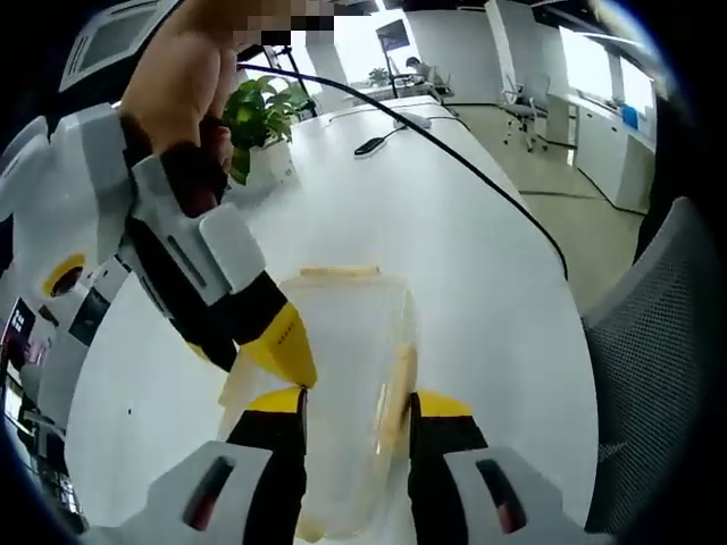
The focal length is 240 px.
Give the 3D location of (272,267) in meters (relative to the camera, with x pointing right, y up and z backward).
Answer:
(-0.126, 0.021, -0.333)

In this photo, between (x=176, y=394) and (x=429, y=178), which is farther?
(x=429, y=178)

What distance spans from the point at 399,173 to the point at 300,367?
417 mm

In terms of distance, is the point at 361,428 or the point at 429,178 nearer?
the point at 361,428

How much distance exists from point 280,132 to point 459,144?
1.423 feet

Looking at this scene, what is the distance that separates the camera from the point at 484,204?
12.04 inches

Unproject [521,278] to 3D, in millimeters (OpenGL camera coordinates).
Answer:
(173, 3, -214)

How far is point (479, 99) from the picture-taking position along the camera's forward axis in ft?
11.56

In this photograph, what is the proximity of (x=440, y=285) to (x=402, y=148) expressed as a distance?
439 mm

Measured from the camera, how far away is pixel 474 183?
34.9 cm

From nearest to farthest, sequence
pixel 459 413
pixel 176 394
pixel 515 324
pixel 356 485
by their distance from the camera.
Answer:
pixel 459 413 → pixel 356 485 → pixel 515 324 → pixel 176 394

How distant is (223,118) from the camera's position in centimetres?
35.6

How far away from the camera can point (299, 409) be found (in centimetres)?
8.6

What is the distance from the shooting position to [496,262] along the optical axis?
236mm

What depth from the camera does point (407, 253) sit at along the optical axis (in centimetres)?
28.0

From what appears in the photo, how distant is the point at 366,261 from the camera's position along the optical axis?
0.949ft

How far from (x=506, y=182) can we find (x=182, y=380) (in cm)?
58.7

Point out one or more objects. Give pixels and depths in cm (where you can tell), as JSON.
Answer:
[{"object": "white table", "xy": [477, 251], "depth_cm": 25.4}, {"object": "clear container", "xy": [348, 386]}]
